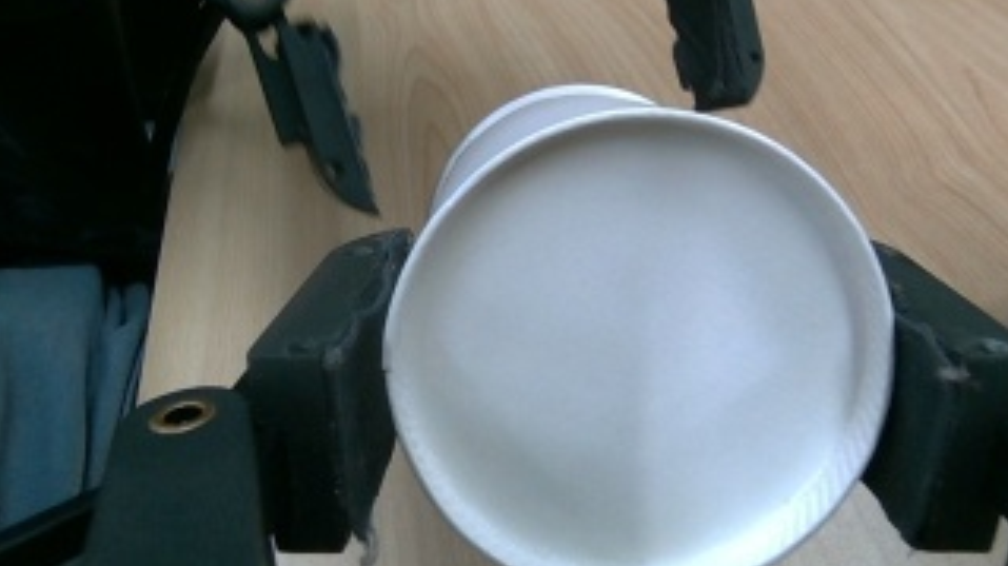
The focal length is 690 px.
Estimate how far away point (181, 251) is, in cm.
29.3
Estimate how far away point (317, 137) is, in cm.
14.2
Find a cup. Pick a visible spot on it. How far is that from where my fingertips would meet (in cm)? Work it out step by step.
Where the fingertips would meet: at (605, 283), depth ≈ 11.2 cm
Cup: at (639, 387), depth ≈ 7.9 cm
Forward = object depth - fingertip depth = 7.9 - 11.2 = -3.3 cm
Right of the fingertips ≈ 0.1 cm
Down from the fingertips ≈ 1.0 cm
Total distance = √(forward² + right² + down²) = √((-3.3)² + 0.1² + 1.0²) = 3.4 cm
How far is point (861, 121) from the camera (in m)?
0.278
